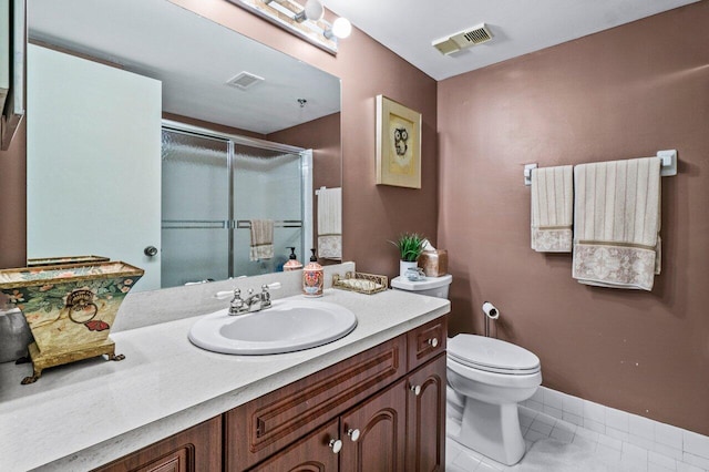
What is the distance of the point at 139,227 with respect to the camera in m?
1.07

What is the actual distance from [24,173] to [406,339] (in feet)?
3.95

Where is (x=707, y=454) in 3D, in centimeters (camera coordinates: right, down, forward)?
(172, 107, 165)

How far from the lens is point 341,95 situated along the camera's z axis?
1743mm

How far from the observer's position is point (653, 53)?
5.78ft

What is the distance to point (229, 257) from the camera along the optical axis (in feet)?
4.29

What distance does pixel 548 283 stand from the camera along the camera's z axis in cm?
209

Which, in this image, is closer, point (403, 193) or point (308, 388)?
point (308, 388)

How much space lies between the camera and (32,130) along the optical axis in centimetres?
90

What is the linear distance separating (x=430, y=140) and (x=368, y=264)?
1112 mm

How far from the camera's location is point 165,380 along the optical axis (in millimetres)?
714

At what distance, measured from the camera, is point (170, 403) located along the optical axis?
0.63 meters

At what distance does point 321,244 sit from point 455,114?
149 centimetres

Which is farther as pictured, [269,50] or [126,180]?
[269,50]

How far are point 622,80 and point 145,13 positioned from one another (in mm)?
2263

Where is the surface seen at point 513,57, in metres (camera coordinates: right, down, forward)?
(1.02, -1.15, 2.17)

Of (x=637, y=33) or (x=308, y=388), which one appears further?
(x=637, y=33)

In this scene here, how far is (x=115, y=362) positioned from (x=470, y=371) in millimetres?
1499

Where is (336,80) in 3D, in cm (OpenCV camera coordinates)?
(-9, -79, 171)

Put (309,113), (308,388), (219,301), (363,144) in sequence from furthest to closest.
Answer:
(363,144) > (309,113) > (219,301) > (308,388)

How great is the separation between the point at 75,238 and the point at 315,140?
1.00 m

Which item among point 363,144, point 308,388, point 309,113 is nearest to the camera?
point 308,388

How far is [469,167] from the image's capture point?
2383 mm
